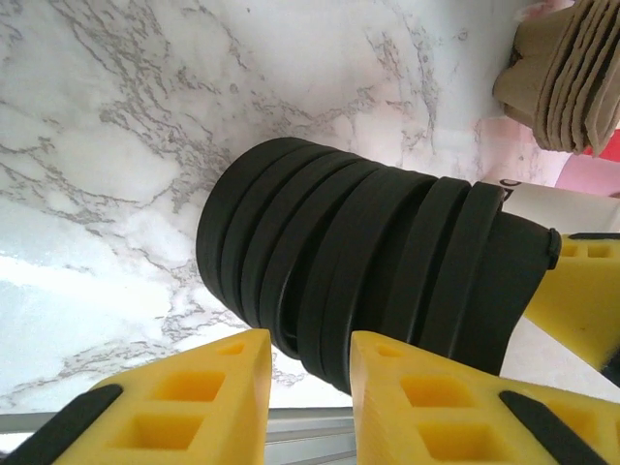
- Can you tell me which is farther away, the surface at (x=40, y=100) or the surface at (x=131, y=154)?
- The surface at (x=131, y=154).
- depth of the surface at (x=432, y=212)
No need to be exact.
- Around 11 cm.
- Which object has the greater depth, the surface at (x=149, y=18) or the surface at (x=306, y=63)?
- The surface at (x=306, y=63).
